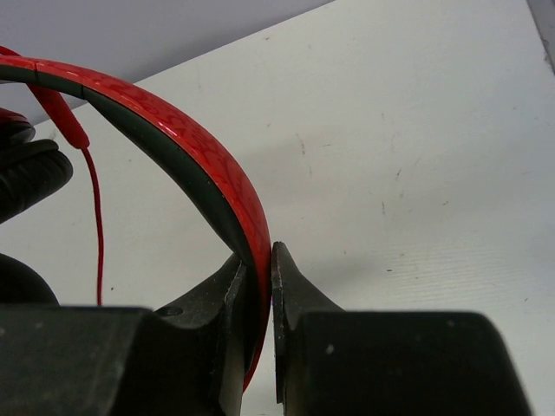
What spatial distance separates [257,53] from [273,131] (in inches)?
5.89

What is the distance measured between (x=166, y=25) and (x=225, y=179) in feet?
1.754

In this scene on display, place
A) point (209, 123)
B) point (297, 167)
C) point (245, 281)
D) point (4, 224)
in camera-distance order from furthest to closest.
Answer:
1. point (4, 224)
2. point (209, 123)
3. point (297, 167)
4. point (245, 281)

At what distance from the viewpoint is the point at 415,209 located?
36.6 cm

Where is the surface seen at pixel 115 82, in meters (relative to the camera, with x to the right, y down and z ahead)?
(-0.055, -0.045, 0.115)

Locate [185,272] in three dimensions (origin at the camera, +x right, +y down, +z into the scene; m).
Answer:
(-0.128, 0.082, 0.470)

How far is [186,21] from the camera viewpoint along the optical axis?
527 mm

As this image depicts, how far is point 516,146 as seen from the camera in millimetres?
342

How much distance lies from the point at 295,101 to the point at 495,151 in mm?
254

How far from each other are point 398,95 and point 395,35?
0.091 meters

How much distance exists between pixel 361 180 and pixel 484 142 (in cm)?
13.3

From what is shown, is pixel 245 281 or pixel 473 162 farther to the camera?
pixel 473 162

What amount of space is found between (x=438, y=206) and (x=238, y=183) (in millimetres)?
304

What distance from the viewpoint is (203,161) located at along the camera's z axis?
4.22 inches

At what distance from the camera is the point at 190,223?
0.492 metres

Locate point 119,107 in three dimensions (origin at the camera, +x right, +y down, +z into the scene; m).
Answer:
(-0.051, -0.034, 0.108)

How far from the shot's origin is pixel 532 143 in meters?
0.336

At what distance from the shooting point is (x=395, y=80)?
0.419m

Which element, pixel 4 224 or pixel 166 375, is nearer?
pixel 166 375

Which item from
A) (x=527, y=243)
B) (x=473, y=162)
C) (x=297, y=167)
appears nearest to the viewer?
(x=527, y=243)

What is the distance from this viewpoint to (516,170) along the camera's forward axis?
0.336 m

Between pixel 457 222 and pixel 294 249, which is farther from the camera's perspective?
pixel 294 249

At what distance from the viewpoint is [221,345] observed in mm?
67
